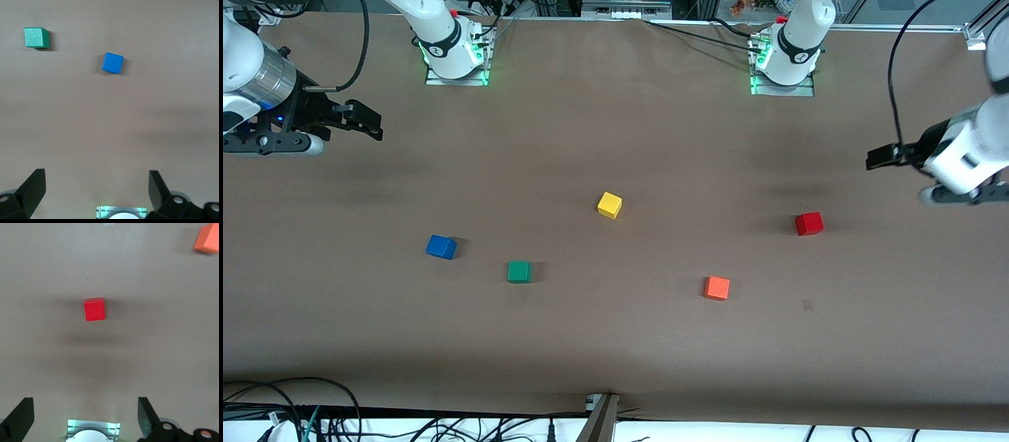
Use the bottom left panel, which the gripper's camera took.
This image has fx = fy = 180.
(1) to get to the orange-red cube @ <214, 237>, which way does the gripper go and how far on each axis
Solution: 10.5 in to the right, 10.0 in up and 9.5 in forward in the hand's frame.
